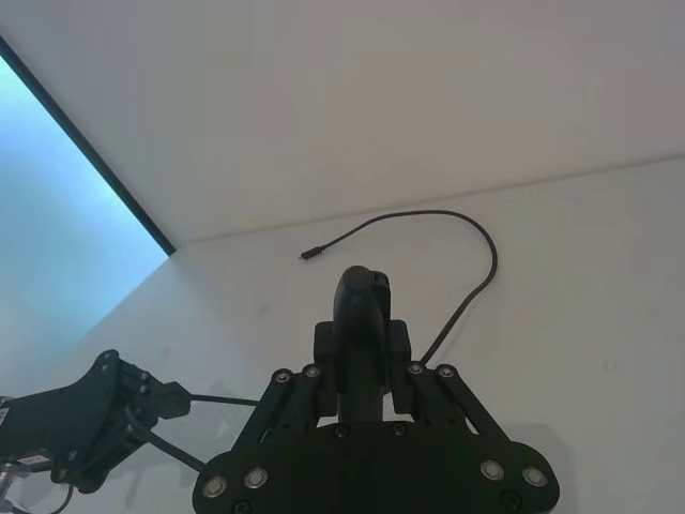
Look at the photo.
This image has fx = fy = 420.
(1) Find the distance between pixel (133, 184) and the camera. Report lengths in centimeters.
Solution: Depth: 88.4 cm.
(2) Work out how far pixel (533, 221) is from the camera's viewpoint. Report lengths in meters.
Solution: The camera is 0.459 m from pixel (533, 221).
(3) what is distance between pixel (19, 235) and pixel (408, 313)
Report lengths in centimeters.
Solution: I'd say 85.7 cm.
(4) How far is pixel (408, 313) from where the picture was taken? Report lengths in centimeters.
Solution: That's 44.2 cm.
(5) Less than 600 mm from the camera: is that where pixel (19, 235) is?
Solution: nope
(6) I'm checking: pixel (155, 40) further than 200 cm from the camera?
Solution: nope
